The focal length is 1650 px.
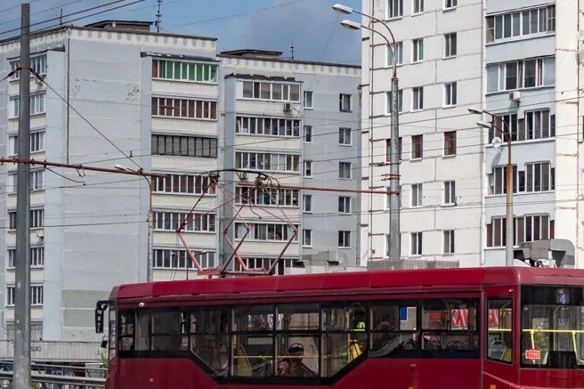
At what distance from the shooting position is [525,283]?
91.3 feet

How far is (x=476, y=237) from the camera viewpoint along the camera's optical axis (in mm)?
74361

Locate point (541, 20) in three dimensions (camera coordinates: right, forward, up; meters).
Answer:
(11.03, 72.85, 7.71)

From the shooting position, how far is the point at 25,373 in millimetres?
33460

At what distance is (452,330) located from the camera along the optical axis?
28468mm

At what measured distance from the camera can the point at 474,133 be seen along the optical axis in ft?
246

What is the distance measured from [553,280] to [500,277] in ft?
3.07

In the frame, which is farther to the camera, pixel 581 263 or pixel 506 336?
pixel 581 263

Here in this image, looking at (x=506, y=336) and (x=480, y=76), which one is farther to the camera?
(x=480, y=76)

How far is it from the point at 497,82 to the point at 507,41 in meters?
1.91

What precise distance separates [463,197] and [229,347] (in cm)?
4402

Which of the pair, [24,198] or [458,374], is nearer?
[458,374]

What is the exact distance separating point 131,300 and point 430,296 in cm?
877

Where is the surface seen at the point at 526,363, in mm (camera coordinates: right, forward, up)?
(3953, 27624, -2849)

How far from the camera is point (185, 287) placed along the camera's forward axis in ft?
110

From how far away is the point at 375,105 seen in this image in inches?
3142

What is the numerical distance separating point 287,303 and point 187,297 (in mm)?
3089

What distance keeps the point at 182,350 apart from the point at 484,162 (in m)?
42.9

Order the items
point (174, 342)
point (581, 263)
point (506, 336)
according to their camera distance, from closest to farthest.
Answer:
1. point (506, 336)
2. point (174, 342)
3. point (581, 263)

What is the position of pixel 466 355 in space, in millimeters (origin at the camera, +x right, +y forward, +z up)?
(2984, 28126, -2762)

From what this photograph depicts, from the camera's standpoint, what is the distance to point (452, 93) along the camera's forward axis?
3017 inches

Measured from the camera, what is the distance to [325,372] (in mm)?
30365

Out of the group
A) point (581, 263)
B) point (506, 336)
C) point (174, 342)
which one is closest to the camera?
point (506, 336)
